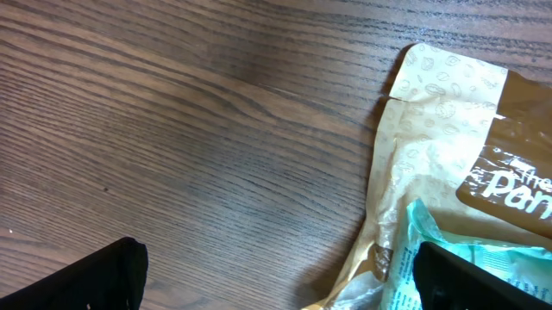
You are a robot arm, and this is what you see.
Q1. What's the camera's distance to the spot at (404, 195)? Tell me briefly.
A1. Roughly 0.147 meters.

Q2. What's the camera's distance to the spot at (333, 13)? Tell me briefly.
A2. Roughly 0.134 meters.

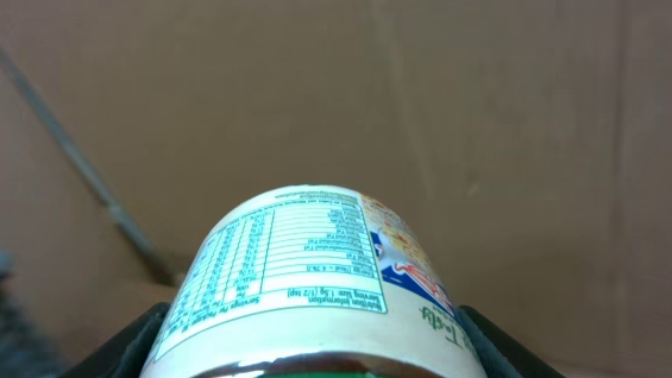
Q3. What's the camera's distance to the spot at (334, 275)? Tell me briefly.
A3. Roughly 0.073 meters.

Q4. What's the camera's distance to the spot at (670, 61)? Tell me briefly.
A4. Roughly 0.217 meters.

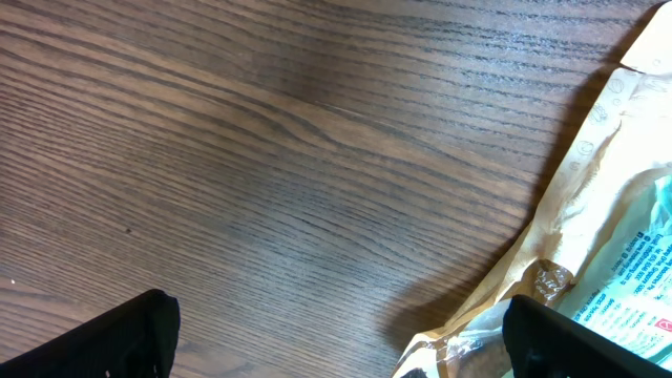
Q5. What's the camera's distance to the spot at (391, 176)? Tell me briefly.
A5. Roughly 0.157 meters.

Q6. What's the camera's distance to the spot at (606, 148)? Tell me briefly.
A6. Roughly 0.137 meters.

